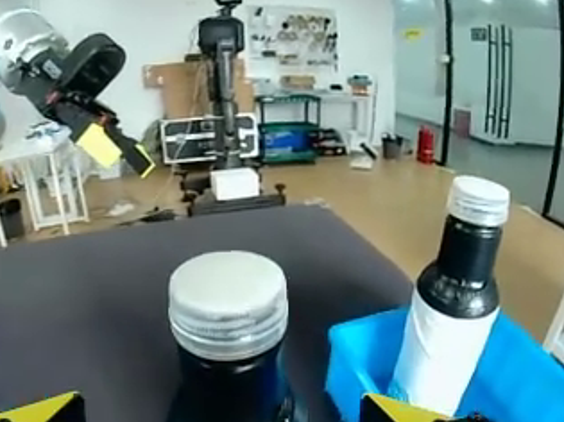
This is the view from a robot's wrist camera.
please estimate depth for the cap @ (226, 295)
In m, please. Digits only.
0.115
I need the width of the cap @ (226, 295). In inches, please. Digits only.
1.5
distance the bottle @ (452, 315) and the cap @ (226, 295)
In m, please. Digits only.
0.164
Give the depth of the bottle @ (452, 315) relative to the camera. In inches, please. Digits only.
8.1
